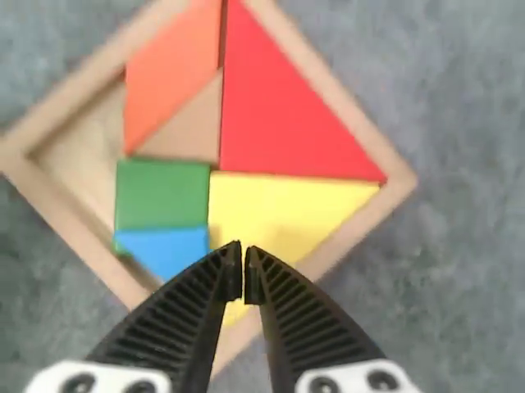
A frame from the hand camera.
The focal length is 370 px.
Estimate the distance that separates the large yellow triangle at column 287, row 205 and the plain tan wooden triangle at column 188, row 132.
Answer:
49 mm
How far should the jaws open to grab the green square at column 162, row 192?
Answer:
35 mm
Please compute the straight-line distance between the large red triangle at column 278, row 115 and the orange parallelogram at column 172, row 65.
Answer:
45 mm
